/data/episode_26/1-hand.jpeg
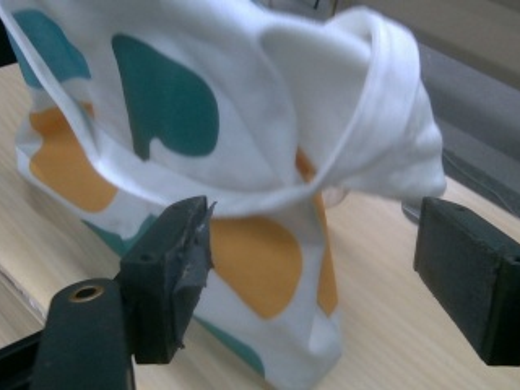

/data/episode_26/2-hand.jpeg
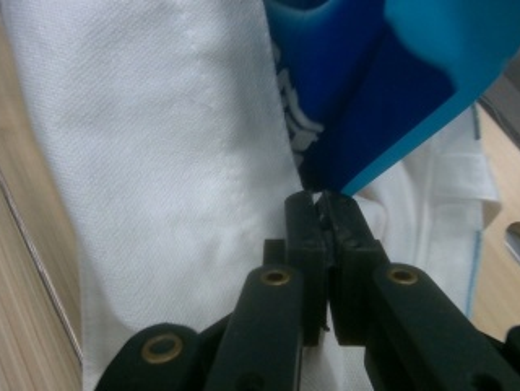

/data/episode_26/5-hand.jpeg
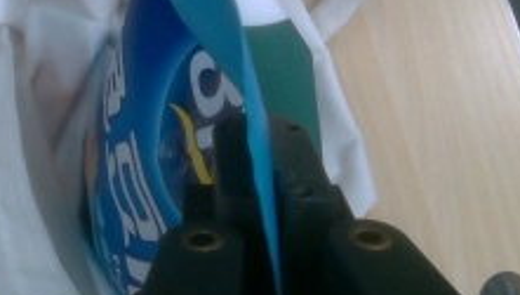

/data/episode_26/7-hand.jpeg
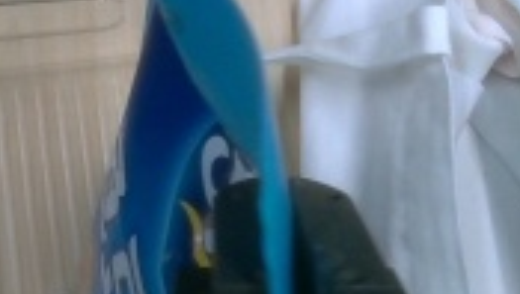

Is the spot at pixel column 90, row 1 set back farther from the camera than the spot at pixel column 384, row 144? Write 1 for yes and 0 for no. 1
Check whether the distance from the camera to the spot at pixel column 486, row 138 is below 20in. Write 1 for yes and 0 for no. 1
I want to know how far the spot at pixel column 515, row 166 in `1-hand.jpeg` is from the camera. About 50.6in
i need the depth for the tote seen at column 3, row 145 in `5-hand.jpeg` About 8.4in
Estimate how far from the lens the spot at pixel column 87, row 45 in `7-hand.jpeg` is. About 13.6in
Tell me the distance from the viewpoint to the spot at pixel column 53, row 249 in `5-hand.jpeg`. About 8.3in
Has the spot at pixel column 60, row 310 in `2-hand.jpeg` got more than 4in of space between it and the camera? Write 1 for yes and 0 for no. 1
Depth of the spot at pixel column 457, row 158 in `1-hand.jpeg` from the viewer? About 50.6in
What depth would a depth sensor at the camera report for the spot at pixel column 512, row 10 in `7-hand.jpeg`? About 13.4in
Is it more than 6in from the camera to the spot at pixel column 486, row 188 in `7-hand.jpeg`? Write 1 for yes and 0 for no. 1
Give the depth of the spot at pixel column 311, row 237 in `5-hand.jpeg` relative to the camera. About 3.1in
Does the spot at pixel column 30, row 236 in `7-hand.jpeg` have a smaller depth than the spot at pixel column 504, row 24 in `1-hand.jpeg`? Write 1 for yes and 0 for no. 1
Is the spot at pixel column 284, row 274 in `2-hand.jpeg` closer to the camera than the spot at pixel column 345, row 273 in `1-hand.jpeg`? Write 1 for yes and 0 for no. 1
